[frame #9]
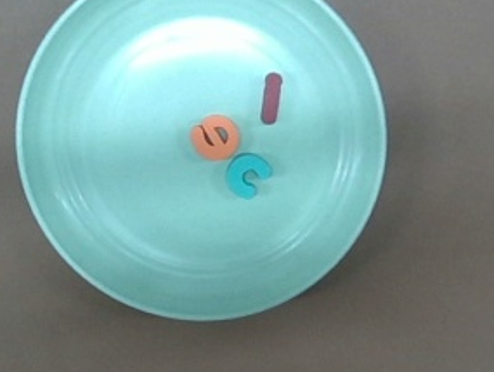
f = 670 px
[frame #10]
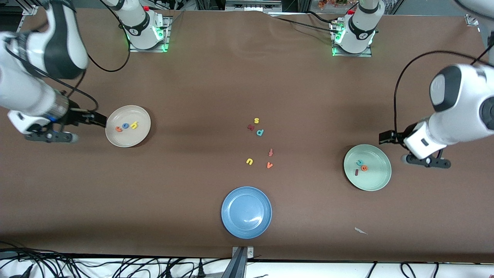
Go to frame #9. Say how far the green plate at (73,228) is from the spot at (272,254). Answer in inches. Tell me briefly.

Roughly 4.5 inches.

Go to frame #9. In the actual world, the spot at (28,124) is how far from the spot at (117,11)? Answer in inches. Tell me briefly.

Looks like 3.0 inches.

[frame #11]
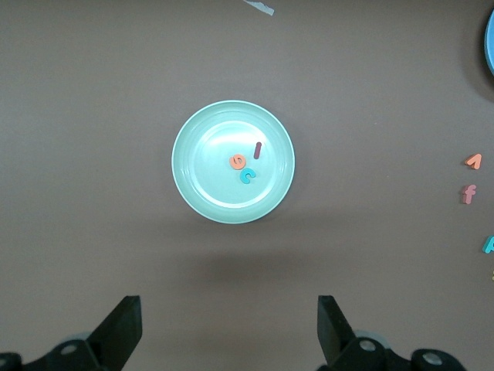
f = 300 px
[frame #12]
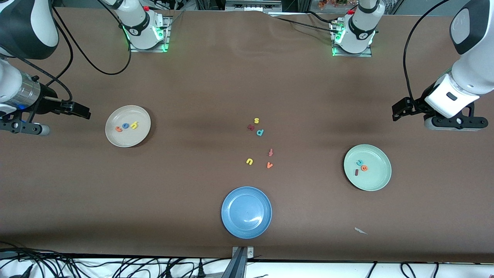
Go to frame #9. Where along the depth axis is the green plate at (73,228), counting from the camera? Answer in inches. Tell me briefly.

14.9 inches or so.

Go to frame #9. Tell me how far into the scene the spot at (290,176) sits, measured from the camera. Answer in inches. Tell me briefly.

15.2 inches.

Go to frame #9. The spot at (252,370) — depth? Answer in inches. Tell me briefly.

I'd say 16.4 inches.

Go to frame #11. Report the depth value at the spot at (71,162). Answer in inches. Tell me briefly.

It's 19.9 inches away.

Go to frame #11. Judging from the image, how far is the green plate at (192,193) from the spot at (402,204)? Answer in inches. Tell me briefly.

About 14.0 inches, straight-line.

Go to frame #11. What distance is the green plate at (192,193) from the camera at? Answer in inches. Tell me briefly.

Estimated at 19.5 inches.

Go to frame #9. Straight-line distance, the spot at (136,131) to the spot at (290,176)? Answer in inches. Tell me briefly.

It comes to 3.6 inches.

